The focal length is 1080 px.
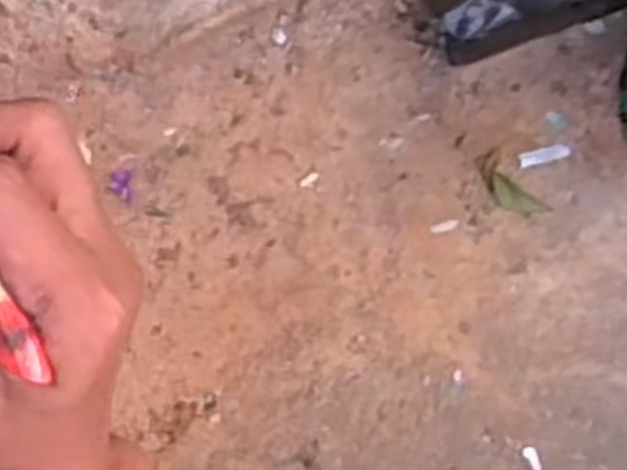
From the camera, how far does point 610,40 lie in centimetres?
48.3

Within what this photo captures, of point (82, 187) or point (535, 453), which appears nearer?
point (82, 187)

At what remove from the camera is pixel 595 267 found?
1.604 feet

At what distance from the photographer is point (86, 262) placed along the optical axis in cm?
27.5

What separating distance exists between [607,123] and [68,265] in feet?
0.955

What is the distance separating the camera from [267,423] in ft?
1.597

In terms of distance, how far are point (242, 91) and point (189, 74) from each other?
0.082 feet

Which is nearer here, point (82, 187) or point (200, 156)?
point (82, 187)

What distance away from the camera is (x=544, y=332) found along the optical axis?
485mm

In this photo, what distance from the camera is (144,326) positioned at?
1.593 ft

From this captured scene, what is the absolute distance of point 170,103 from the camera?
48.2cm

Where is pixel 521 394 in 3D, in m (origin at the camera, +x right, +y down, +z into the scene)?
(0.093, 0.072, 0.489)

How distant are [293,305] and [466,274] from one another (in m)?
0.078

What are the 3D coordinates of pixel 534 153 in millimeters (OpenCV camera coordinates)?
(97, -36, 484)

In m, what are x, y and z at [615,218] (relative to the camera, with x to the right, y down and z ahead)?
(0.133, -0.007, 0.486)

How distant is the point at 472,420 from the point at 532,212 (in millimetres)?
97

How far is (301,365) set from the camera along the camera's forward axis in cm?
48.5

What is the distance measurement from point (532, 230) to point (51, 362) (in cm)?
27.3

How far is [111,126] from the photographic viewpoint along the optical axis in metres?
0.482

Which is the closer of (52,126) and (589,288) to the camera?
(52,126)

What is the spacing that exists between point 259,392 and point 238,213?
3.21 inches
